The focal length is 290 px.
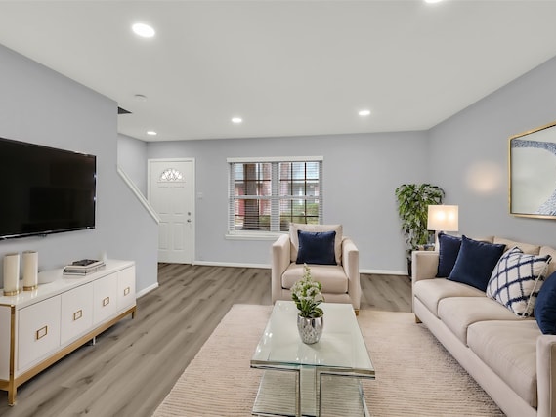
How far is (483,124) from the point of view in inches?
135

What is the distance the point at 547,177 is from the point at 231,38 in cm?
278

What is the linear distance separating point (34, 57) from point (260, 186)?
3679 mm

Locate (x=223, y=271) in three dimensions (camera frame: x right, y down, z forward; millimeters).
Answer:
(-982, 1112, 5155)

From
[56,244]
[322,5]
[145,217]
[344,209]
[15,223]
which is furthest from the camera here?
[344,209]

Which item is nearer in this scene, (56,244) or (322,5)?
(322,5)

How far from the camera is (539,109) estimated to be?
2.62 m

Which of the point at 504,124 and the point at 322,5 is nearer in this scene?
the point at 322,5

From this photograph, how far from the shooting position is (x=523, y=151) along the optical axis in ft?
9.17

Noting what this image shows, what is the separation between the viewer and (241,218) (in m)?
5.56

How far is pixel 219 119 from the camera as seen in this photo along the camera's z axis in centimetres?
418

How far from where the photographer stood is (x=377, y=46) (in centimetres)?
224

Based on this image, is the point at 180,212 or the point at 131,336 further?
the point at 180,212

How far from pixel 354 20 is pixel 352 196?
3.46 m

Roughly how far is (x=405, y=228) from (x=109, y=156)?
450 centimetres

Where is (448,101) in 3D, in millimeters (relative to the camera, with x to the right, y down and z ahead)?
(1983, -1259, 3514)

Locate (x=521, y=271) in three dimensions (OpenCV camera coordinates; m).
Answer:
(1.70, 0.44, 2.13)

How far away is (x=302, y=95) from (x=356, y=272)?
6.65ft

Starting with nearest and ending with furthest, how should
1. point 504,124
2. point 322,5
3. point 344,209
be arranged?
point 322,5, point 504,124, point 344,209

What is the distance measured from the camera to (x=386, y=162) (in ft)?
16.5

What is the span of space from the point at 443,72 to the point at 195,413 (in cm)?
331

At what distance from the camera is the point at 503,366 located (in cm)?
162

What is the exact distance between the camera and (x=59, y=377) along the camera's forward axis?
2030mm
